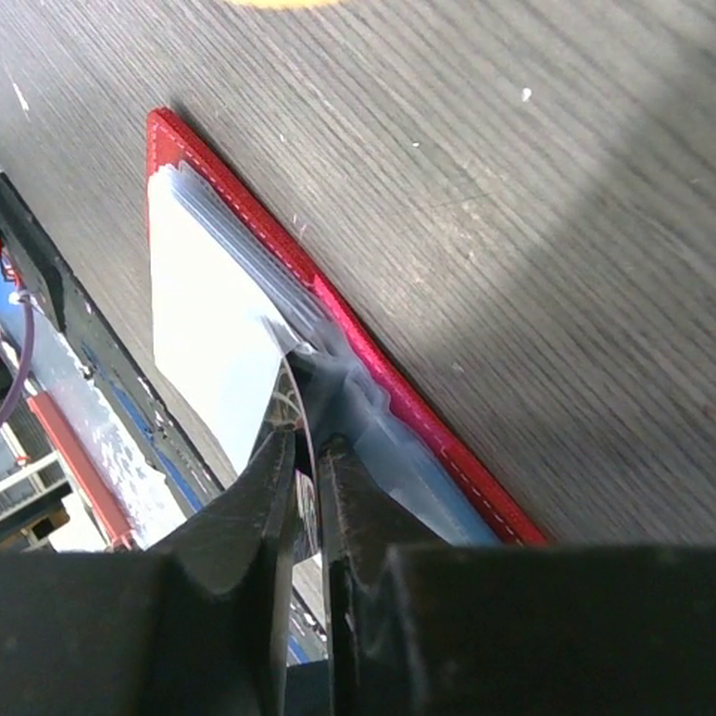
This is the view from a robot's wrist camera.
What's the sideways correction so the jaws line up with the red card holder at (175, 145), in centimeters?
3.0cm left
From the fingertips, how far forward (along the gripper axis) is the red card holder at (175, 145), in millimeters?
Approximately 52mm
